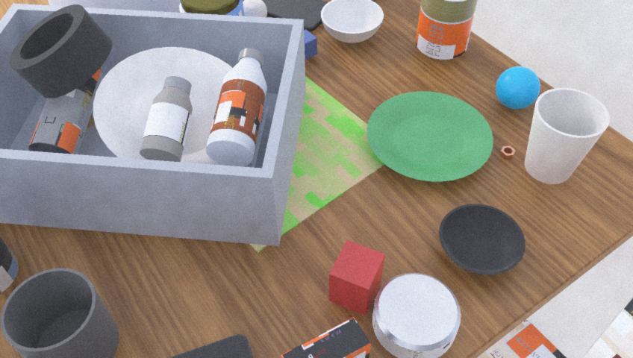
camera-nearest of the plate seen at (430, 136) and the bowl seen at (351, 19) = The plate.
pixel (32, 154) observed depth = 0.600 metres.
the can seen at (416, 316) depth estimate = 0.577 metres.
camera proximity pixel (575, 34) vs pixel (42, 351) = Pixel (42, 351).
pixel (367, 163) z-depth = 0.747 metres.
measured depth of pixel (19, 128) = 0.785 metres.
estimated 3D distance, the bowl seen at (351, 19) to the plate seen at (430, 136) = 0.271 metres.
